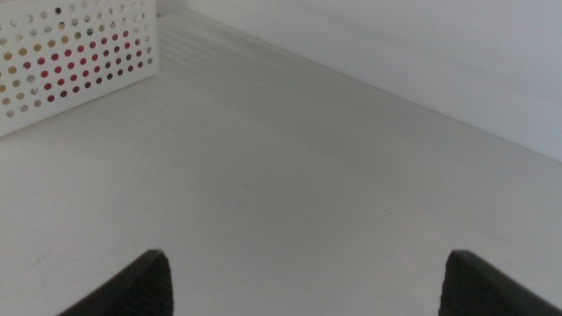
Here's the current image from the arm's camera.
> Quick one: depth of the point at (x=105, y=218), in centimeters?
About 42.0 cm
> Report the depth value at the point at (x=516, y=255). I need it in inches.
About 16.2 in
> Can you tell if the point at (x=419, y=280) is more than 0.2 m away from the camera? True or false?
True
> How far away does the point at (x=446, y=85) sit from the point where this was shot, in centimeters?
About 58.7 cm
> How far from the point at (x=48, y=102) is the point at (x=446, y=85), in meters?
About 0.485 m
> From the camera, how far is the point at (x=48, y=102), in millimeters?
About 530 mm
